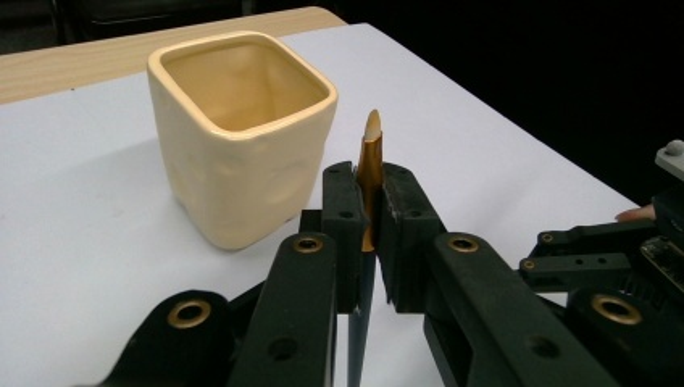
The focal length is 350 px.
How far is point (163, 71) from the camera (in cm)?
17.6
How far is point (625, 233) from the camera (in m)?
0.186
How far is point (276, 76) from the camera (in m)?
0.233
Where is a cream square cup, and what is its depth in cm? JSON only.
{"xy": [246, 100], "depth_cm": 24.9}
